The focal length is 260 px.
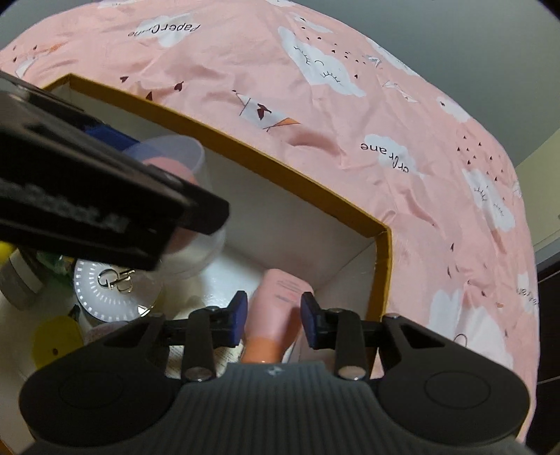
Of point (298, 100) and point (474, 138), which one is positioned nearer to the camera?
point (298, 100)

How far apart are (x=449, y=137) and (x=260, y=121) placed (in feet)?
1.989

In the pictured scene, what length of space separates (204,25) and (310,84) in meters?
0.237

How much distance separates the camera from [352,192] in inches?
9.59

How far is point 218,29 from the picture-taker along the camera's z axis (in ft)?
1.164

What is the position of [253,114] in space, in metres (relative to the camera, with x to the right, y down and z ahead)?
(-0.028, -0.144, 0.289)

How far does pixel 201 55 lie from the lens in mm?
334

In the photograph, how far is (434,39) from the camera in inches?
42.55

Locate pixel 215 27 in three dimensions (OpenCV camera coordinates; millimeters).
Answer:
(-111, -379, 355)

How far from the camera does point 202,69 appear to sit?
1.082 feet

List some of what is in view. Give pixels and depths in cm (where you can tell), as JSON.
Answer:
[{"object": "grey-capped bottle", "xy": [18, 277]}, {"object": "yellow disc", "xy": [56, 341]}, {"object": "orange cap", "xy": [262, 351]}, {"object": "metal logo", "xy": [112, 284], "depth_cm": 15.6}]

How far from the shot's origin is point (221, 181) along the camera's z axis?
0.173 m

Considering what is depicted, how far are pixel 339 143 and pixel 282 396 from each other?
0.393 m

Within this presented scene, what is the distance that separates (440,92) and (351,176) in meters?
0.881

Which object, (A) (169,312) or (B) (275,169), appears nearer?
(B) (275,169)

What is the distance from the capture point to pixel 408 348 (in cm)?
6.4

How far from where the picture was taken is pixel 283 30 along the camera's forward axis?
0.439 meters

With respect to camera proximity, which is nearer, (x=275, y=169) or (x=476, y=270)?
(x=275, y=169)
